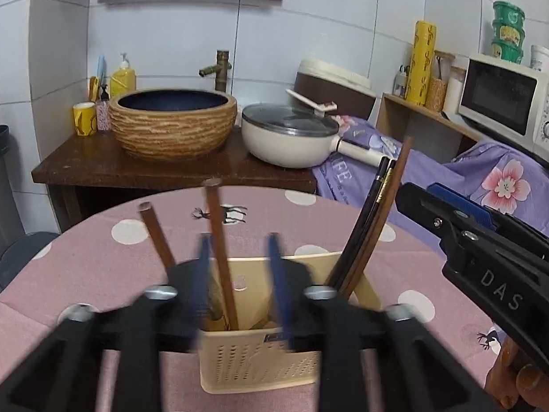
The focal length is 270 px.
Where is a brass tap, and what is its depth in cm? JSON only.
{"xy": [219, 70], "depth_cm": 89.9}
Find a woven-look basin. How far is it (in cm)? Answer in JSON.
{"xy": [173, 126], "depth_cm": 62.8}
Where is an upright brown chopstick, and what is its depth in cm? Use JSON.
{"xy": [220, 252], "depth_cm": 12.5}
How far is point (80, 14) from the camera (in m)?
0.755
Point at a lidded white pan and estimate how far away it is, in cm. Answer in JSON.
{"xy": [289, 140], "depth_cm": 66.2}
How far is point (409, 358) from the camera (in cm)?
4.6
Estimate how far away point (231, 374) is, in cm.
19.3
